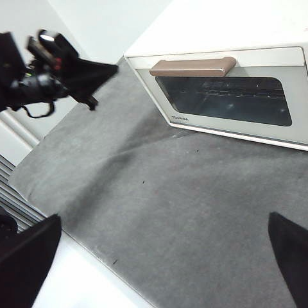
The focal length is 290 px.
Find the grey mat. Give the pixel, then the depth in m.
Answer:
[210, 206], 0.457 m

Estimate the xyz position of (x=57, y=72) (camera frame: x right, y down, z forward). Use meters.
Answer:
(-0.149, -0.127, 0.455)

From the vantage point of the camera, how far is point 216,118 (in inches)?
19.82

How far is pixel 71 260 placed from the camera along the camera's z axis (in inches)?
20.87

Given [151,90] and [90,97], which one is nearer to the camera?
[90,97]

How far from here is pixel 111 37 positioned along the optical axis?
1.33m

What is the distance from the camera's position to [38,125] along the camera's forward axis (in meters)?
1.48

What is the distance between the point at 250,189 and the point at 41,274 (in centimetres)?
38.3

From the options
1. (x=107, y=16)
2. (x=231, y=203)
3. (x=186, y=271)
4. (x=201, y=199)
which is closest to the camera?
(x=186, y=271)

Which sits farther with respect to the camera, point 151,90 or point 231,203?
point 151,90

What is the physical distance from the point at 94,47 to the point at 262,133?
125.8 centimetres

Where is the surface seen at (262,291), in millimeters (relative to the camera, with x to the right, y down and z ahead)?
(130, 164, 345)

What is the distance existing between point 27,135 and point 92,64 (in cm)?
109.5

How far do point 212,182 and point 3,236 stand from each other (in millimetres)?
371

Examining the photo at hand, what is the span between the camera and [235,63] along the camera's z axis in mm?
353

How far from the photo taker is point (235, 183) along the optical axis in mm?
461

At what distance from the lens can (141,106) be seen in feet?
2.49

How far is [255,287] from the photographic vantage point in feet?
1.15
